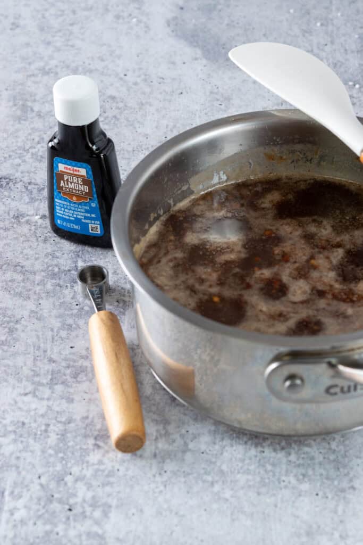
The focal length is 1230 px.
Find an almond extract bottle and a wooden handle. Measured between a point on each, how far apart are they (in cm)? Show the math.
Almond extract bottle: pixel (81, 165), depth ~ 60.7 cm
Wooden handle: pixel (116, 382), depth ~ 54.7 cm
Difference in the image plane ~ 10.3 cm
Depth difference = 60.7 - 54.7 = 6.0 cm
Distance = sqrt(difference in the image plane**2 + depth difference**2) = sqrt(10.3**2 + 6.0**2) = 11.9 cm
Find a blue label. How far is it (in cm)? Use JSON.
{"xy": [76, 198], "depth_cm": 62.0}
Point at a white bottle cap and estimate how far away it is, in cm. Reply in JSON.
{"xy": [76, 100], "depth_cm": 57.9}
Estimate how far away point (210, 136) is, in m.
0.60
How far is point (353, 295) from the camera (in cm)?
55.6
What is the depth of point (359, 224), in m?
0.60
